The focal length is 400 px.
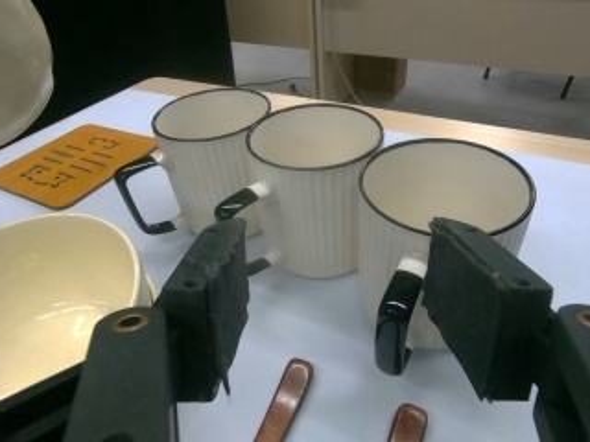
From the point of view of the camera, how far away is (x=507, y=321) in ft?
0.23

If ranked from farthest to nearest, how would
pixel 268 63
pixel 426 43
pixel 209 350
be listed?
pixel 268 63, pixel 426 43, pixel 209 350

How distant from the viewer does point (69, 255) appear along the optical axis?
0.717ft

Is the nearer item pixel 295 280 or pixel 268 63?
pixel 295 280

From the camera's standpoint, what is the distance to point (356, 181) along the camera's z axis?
0.23m

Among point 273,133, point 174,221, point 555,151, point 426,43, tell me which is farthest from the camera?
point 426,43

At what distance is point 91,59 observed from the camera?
1249 mm

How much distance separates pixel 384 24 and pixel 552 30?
1.923ft

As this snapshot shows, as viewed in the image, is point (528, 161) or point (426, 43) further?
point (426, 43)

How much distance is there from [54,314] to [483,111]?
2.10 metres

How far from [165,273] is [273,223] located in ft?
0.34

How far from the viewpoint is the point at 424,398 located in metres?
0.21

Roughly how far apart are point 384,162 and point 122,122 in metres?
0.42

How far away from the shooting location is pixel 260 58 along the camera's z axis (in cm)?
281.5

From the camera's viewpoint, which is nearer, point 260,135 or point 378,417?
point 378,417

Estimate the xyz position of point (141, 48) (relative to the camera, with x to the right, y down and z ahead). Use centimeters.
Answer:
(-51.2, -57.5, 133.8)

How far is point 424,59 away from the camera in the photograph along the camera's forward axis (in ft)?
5.20

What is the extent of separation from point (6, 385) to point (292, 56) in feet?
9.36

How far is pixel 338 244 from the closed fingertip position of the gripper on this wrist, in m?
0.15

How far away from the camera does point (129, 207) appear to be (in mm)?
282

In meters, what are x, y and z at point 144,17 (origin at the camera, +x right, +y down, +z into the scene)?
(-0.489, -0.664, 1.307)

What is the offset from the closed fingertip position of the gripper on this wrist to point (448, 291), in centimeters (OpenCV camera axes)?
(2.4, 0.9, -2.3)

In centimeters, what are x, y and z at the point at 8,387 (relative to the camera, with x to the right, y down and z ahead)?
(-14.4, 8.4, 20.2)

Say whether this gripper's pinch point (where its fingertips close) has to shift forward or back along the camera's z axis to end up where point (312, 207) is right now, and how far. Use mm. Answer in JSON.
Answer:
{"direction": "forward", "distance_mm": 123}

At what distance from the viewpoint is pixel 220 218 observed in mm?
226

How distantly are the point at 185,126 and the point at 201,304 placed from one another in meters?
0.28

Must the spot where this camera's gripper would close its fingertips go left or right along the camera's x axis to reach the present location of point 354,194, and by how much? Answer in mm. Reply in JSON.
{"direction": "right", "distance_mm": 24}
